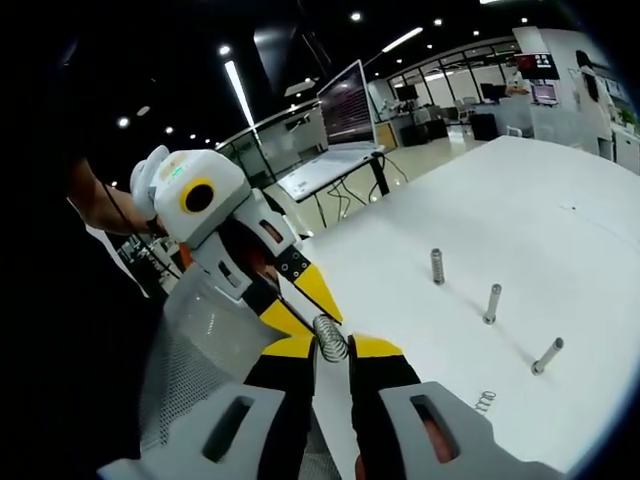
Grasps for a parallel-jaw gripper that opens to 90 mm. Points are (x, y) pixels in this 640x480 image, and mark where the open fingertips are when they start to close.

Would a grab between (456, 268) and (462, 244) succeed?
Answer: No

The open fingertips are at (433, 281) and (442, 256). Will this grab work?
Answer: Yes

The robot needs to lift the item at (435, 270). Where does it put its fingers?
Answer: [[430, 277], [446, 261]]

